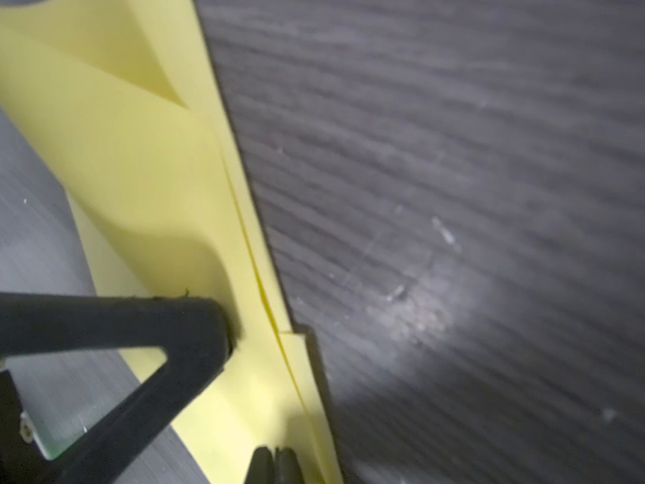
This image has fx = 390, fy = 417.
Q: From where this photo was taken, how far away is pixel (389, 128)? [centimetres] Number only.
A: 6.2
Q: Tell me the distance between pixel (272, 176) and pixel (429, 267). [centimetres] Number only.
A: 3.5
Q: Which one is less deep in the scene, pixel (638, 428) or pixel (170, 365)?
A: pixel (638, 428)
Q: Camera-to-pixel (272, 176) range? [centimetres] Number only.
A: 7.8
Q: Report the depth value at pixel (96, 453). [centimetres] Number only.
A: 7.9
Q: Estimate how far from the lens pixel (429, 267) is. [centimetres] Number only.
A: 6.4
Q: How distant is pixel (170, 365) from pixel (96, 453)? [centimetres] Number only.
A: 2.2
